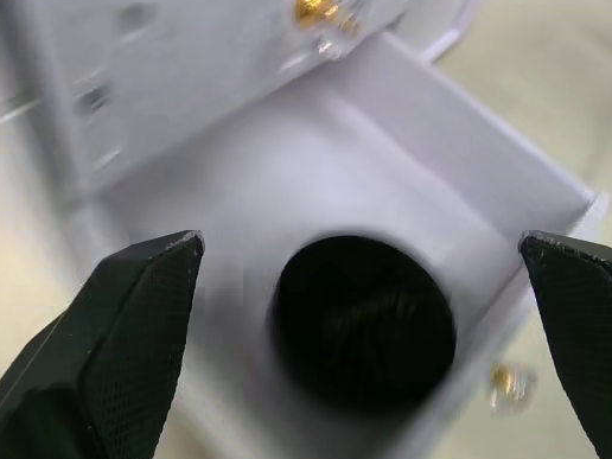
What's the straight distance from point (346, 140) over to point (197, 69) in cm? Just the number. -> 11.4
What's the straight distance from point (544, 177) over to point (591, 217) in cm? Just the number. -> 2.5
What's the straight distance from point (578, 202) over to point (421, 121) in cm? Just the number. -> 7.3
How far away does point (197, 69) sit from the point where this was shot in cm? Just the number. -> 12.2
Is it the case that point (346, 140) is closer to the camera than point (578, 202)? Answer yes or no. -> no
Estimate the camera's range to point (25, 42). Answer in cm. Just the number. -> 8.7
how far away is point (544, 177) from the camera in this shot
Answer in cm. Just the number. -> 18.4
